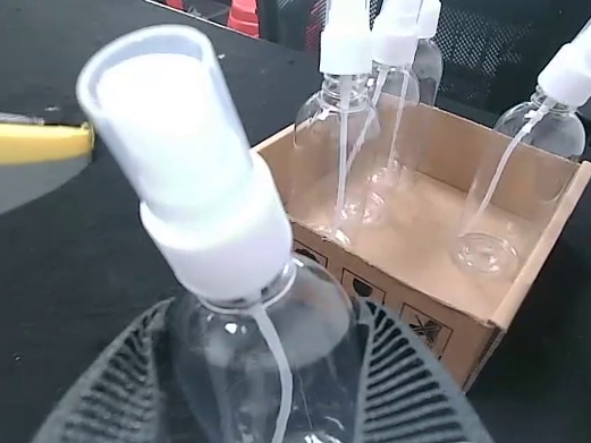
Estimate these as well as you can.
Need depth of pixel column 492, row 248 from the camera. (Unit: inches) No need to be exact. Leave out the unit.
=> 12
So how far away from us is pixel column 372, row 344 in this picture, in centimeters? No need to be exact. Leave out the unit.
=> 11
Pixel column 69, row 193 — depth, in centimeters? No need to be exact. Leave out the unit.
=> 32
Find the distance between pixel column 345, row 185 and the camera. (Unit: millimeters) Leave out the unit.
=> 256
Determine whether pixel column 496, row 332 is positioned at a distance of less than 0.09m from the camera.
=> no
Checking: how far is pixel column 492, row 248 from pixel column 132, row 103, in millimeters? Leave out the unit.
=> 260
